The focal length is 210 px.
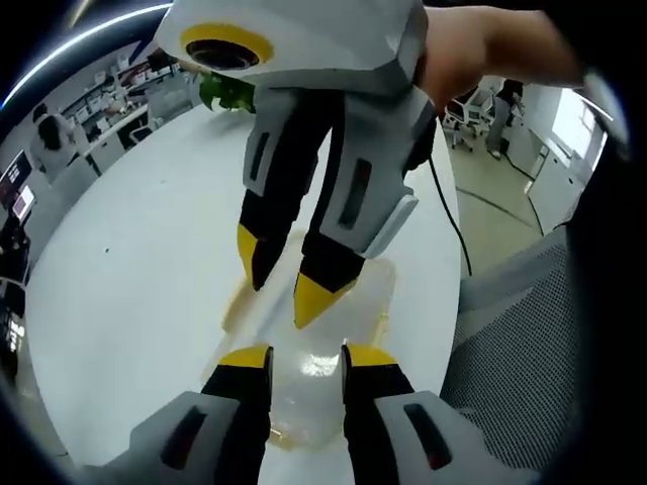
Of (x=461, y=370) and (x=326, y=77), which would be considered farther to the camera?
(x=461, y=370)

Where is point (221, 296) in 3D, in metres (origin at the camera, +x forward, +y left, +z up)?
(0.237, 0.117, -0.062)

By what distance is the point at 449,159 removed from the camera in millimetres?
433

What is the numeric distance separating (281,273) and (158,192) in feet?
1.23

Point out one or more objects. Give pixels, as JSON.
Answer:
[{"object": "person", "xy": [501, 111]}, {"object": "grey mesh office chair", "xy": [526, 333]}, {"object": "clear plastic food container", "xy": [321, 377]}, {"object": "black cable", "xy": [448, 212]}, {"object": "white table", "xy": [132, 282]}]

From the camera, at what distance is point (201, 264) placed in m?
0.27

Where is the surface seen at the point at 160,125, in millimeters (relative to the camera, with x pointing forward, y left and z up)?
(1175, 1277, 963)

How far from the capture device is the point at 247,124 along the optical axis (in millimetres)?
552

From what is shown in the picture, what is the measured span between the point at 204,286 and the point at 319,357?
0.546ft

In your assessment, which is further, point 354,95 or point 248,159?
point 248,159

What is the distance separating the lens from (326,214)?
0.09 m

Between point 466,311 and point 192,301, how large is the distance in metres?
0.36

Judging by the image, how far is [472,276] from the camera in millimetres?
237

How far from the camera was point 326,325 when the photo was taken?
0.22m

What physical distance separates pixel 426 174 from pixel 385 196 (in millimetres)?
389

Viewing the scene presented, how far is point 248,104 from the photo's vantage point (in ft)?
1.65

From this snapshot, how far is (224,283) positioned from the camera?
248mm

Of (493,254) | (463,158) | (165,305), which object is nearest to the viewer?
(165,305)
